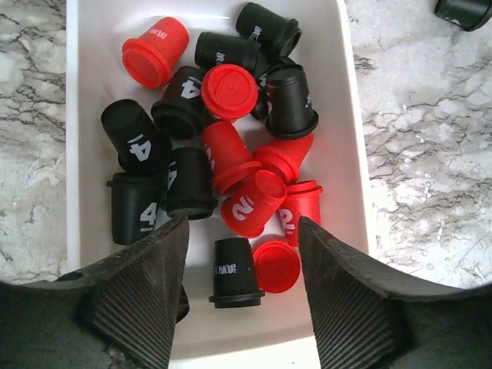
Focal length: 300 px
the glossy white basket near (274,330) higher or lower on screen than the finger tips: Lower.
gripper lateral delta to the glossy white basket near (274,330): 2.2 cm right.
